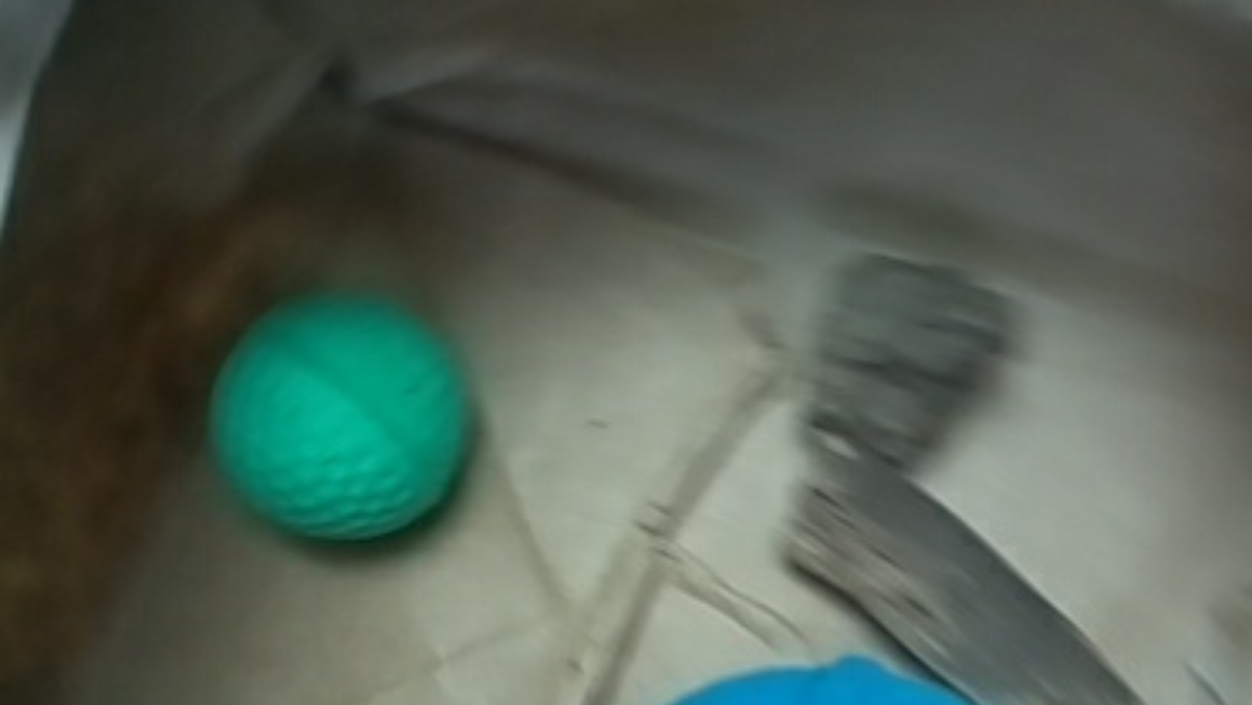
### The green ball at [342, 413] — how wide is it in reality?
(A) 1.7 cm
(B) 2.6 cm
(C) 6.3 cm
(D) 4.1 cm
(D) 4.1 cm

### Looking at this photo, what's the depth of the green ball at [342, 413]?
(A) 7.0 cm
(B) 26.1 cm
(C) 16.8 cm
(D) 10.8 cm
(C) 16.8 cm

